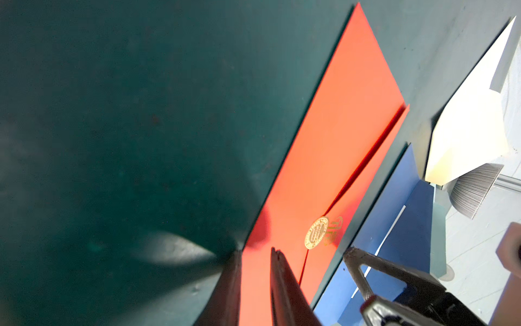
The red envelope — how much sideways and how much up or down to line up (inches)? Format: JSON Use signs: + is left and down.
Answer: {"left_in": -2.4, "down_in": -2.4}
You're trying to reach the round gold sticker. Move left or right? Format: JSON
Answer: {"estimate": "right"}
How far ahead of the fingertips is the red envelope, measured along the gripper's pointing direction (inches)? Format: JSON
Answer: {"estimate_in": 2.0}
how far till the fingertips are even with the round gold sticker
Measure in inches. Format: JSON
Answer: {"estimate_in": 1.3}
